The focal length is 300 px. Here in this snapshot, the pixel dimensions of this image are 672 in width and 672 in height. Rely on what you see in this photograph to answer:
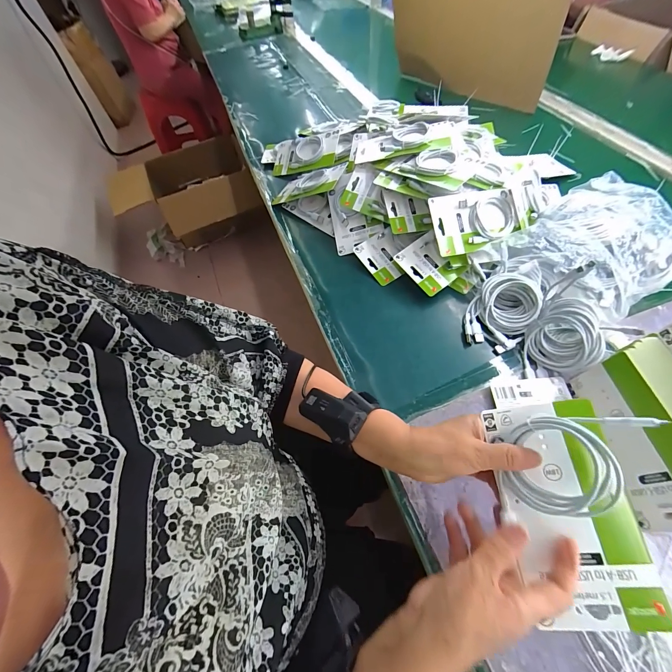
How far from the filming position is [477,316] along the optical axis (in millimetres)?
496

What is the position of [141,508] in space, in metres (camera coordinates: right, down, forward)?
(-0.115, 0.103, 0.180)

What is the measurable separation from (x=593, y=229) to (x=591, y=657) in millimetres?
528

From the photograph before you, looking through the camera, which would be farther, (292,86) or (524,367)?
(292,86)

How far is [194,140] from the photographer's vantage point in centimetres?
212.1

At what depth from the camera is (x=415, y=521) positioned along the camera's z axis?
1.203 feet

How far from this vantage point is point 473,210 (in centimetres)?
50.3

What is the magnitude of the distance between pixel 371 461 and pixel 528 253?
0.44 m

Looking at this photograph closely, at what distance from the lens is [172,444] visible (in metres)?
0.20

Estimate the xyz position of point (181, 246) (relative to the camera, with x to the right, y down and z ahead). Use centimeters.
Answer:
(-90.7, -53.0, 177.6)

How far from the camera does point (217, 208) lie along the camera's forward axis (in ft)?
5.05

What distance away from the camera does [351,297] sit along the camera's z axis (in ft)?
1.83

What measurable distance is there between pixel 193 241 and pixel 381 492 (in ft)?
5.40

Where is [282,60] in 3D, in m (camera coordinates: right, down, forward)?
(-0.214, -1.108, 1.209)

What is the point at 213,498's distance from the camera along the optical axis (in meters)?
0.21

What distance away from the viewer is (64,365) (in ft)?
0.57

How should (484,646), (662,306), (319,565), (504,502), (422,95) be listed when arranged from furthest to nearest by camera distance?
(422,95)
(662,306)
(319,565)
(504,502)
(484,646)

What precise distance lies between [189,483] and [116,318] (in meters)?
0.12

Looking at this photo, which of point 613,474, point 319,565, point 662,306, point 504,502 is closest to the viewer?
point 613,474

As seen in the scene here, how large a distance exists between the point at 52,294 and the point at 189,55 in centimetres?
238.1

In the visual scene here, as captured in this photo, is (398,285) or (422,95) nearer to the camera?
(398,285)

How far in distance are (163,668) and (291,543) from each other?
6.29 inches

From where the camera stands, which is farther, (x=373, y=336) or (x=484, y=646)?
(x=373, y=336)
